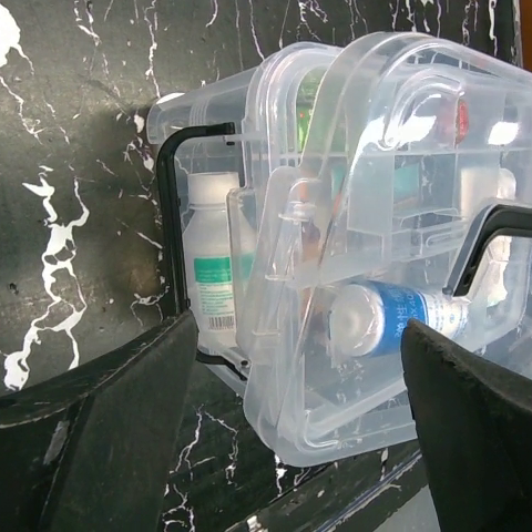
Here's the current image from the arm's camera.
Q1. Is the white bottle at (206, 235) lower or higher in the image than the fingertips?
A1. higher

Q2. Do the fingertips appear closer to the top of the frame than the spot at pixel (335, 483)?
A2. yes

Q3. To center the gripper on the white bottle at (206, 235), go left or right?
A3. left

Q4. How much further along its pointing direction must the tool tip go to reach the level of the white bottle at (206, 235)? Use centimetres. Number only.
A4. 8.5

